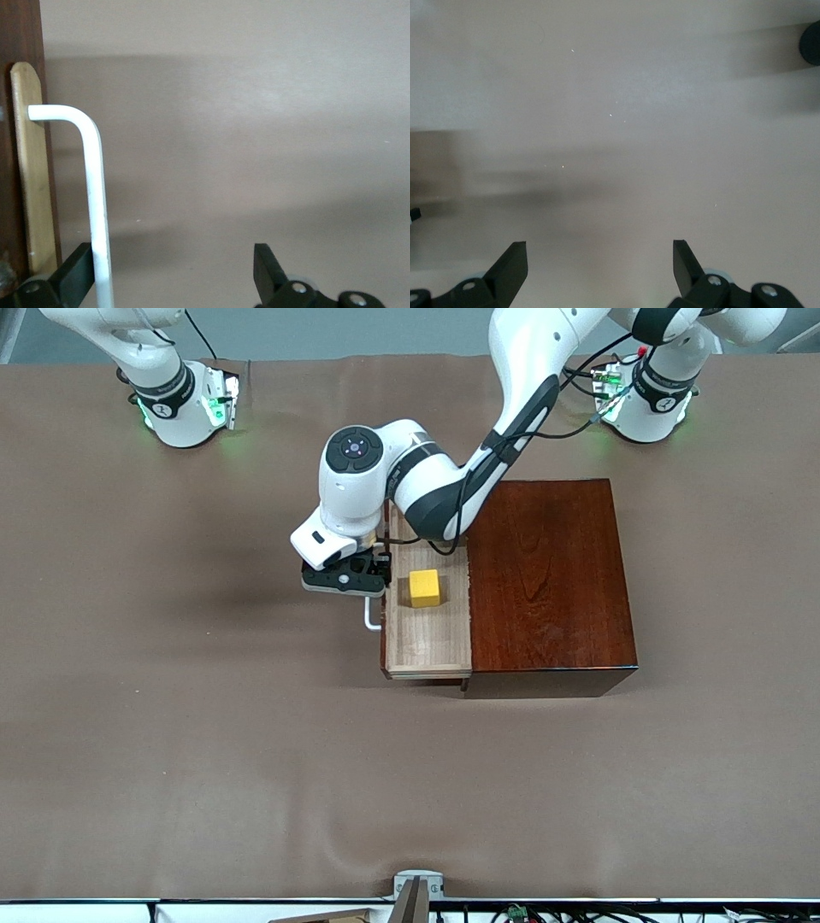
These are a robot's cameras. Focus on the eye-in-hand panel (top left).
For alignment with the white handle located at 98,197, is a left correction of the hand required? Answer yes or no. Yes.
